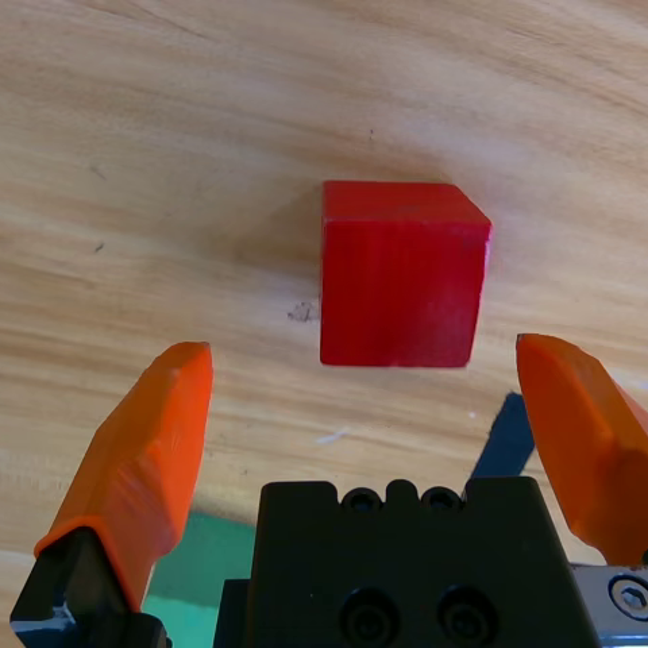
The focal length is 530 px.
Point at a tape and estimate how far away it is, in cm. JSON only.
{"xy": [509, 432], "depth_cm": 20.4}
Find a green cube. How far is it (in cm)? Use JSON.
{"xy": [205, 554], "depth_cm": 20.7}
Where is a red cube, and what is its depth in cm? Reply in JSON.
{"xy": [401, 277], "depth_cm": 12.9}
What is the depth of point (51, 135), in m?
0.150
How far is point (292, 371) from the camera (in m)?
0.189
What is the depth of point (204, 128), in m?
0.150
